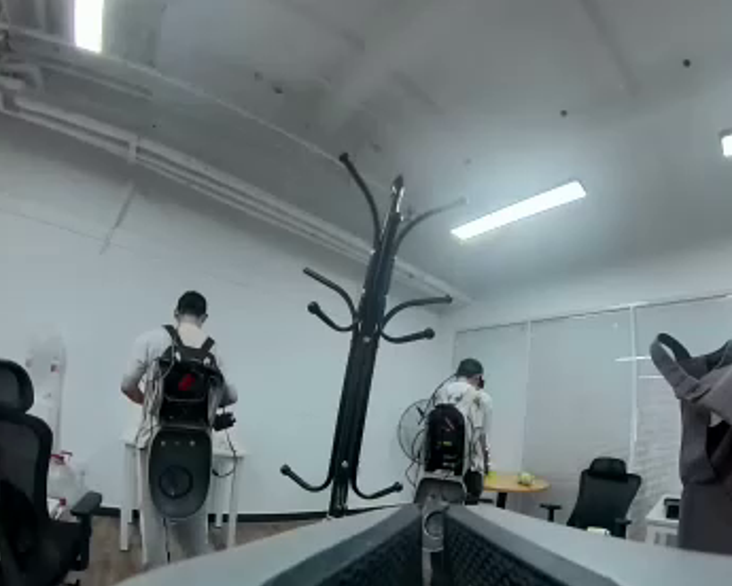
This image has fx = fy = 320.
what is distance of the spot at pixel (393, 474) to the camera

346.7 cm from the camera.

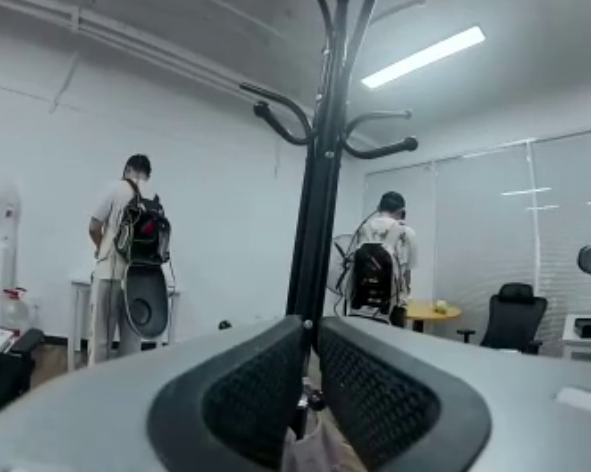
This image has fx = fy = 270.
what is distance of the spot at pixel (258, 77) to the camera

280.5 cm from the camera.

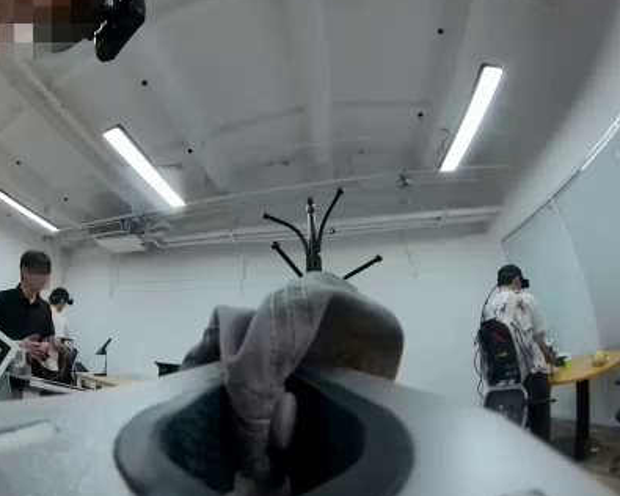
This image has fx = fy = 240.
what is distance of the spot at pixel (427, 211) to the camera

315.4 cm from the camera.

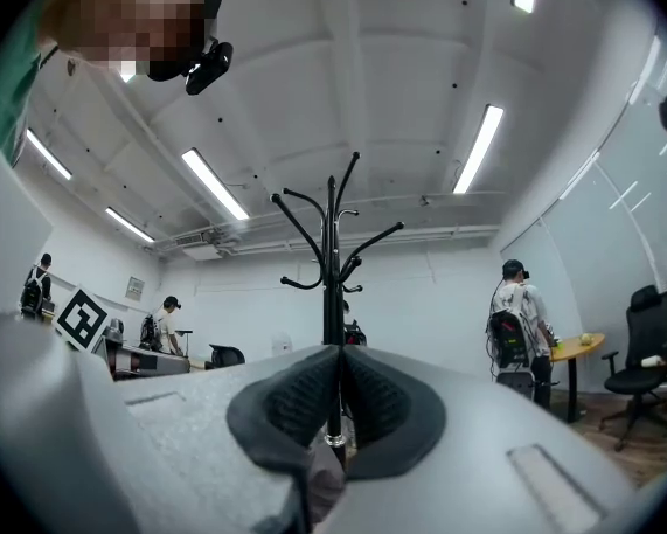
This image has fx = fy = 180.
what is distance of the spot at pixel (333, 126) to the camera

211.0 cm from the camera.

